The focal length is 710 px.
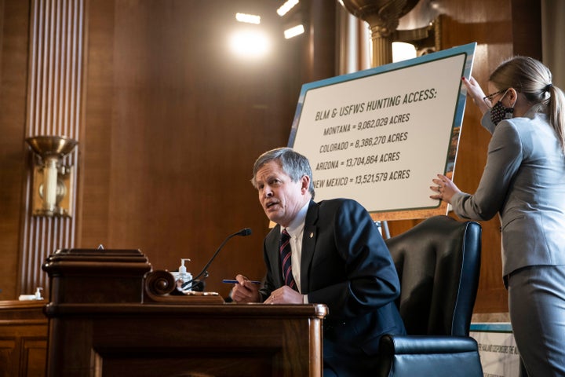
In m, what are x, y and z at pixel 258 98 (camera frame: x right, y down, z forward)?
(-0.22, -0.82, 6.47)

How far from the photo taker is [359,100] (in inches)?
150

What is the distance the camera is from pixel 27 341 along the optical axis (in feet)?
9.15

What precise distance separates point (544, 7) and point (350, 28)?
2.22 metres

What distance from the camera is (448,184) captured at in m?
2.86

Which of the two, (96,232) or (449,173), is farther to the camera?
(96,232)

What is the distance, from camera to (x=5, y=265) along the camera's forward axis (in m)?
5.84

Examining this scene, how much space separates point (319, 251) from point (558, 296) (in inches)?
28.9

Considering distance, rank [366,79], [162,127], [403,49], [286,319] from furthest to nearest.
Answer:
[162,127] > [403,49] > [366,79] > [286,319]

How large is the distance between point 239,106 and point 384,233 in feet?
9.16

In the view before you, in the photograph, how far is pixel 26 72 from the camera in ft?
20.0

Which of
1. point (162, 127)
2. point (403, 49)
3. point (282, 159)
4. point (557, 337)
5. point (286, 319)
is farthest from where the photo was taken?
point (162, 127)

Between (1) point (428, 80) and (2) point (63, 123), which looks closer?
(1) point (428, 80)

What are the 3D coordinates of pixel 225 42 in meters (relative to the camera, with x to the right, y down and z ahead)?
(-0.52, -1.33, 6.45)

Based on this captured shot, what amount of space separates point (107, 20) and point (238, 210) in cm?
203

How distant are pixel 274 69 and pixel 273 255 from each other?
13.7 ft

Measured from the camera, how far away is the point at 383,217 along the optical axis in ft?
11.3

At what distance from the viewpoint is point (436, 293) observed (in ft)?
7.43

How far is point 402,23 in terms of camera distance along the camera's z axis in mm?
5289

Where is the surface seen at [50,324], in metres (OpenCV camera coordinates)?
(-0.39, 0.23, 1.20)

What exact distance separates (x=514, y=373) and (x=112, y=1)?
4.67 meters

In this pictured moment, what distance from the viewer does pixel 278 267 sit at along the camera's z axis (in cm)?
246

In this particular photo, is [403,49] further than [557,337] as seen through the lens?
Yes
